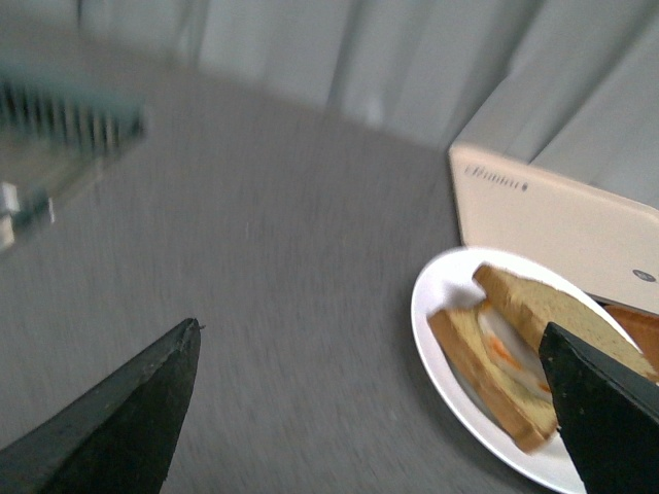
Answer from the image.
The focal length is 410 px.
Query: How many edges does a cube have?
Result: Twelve edges
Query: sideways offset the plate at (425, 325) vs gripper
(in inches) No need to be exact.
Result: Right by 3 inches
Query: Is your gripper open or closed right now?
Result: Wide open
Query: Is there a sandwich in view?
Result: Yes, there is a sandwich on the right side of the view.
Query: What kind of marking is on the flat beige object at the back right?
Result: Small dark lettering
